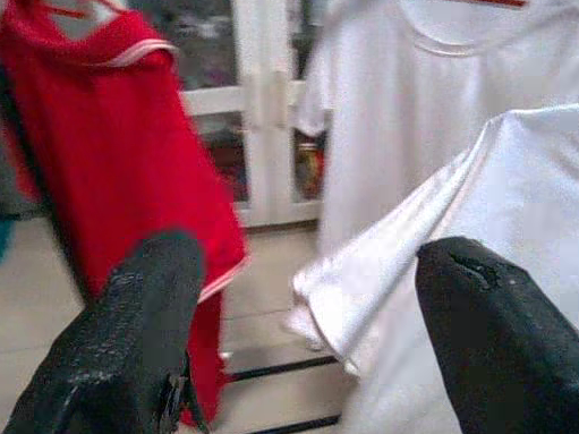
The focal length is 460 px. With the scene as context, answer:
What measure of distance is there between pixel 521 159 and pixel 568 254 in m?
0.079

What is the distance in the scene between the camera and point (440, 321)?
9.1 cm

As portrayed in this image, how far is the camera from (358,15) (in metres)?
0.643

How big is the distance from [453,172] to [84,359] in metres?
0.366

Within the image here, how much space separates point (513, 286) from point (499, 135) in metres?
0.316

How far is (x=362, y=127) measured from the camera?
729 millimetres

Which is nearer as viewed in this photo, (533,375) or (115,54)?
(533,375)

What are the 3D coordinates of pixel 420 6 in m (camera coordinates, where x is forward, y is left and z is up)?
(0.610, -0.173, 0.278)

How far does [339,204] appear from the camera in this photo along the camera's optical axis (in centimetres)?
81.7

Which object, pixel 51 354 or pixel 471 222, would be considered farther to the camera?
pixel 471 222

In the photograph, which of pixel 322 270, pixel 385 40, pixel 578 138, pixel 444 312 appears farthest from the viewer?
pixel 385 40

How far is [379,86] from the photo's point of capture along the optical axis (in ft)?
2.251

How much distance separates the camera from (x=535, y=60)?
570 millimetres

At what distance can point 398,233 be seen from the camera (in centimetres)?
39.5

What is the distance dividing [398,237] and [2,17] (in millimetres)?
513

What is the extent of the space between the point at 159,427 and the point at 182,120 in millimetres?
393

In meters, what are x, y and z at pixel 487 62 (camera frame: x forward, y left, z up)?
(0.601, -0.256, 0.199)

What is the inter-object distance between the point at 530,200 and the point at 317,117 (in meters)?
0.433

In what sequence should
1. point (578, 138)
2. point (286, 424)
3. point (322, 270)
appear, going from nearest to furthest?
1. point (578, 138)
2. point (322, 270)
3. point (286, 424)

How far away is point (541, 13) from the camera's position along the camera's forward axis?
0.545m

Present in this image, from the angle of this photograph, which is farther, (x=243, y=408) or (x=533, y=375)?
(x=243, y=408)

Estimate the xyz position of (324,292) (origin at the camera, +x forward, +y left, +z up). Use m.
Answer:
(0.416, -0.031, -0.069)

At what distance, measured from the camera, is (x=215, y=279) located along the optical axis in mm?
476
